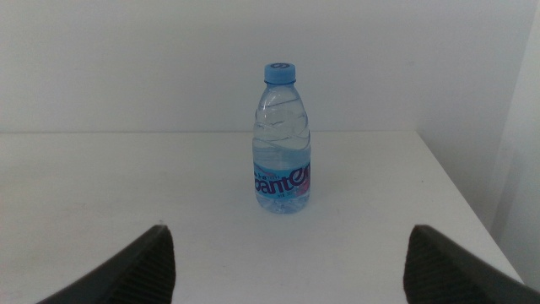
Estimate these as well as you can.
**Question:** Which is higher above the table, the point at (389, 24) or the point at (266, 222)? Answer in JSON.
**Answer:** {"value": "point at (389, 24)"}

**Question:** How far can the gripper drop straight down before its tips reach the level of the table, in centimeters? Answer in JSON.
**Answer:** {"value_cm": 18.0}

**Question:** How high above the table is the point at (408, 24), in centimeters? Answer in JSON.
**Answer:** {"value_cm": 17.7}

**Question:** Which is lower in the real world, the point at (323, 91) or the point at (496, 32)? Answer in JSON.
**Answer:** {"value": "point at (323, 91)"}

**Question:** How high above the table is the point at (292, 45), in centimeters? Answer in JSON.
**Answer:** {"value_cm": 14.8}

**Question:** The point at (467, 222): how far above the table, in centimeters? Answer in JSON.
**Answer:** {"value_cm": 0.0}

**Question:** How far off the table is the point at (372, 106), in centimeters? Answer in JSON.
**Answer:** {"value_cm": 4.8}

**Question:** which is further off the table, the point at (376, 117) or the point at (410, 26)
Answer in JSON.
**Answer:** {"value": "point at (410, 26)"}

